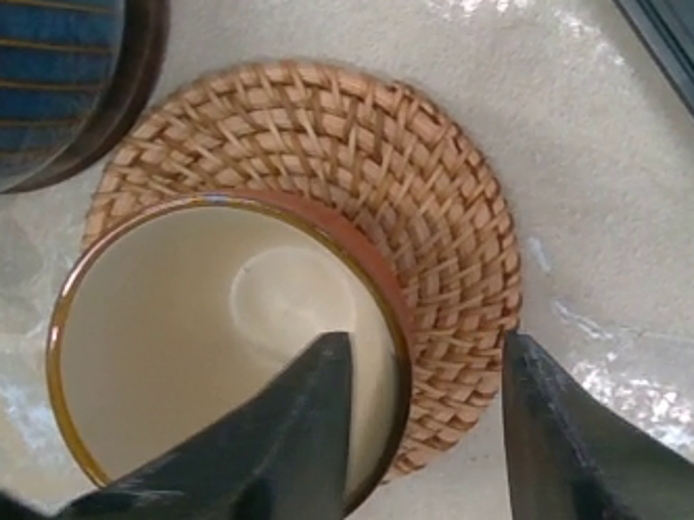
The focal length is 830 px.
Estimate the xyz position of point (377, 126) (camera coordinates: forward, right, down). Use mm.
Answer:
(185, 7, -30)

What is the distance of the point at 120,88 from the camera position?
19.1 cm

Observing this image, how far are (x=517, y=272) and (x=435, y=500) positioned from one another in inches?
2.55

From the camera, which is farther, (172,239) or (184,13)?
(184,13)

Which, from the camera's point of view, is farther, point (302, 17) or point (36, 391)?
point (36, 391)

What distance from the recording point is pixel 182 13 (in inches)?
7.60

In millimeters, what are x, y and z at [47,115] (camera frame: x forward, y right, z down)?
(157, -55, -27)

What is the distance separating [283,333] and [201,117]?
53 mm

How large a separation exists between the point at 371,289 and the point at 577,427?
4.9cm

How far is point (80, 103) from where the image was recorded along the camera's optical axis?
0.546 ft

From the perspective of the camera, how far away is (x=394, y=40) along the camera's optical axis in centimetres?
18.6

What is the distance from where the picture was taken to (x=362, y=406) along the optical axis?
5.88 inches

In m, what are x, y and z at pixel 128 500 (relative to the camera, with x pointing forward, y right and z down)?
(0.077, -0.020, 0.022)

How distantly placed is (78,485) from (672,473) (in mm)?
185

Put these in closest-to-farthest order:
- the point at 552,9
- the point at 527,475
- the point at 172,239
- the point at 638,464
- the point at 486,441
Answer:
the point at 638,464 < the point at 527,475 < the point at 172,239 < the point at 552,9 < the point at 486,441

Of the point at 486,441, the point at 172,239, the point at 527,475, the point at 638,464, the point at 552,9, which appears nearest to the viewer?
the point at 638,464

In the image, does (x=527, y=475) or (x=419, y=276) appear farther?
(x=419, y=276)

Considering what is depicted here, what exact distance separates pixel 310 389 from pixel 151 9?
0.112 meters

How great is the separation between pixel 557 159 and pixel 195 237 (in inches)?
3.29

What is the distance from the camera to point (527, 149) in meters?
0.186

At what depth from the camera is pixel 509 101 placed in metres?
0.185

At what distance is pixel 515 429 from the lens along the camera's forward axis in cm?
13.4

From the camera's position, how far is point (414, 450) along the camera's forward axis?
20.4 centimetres
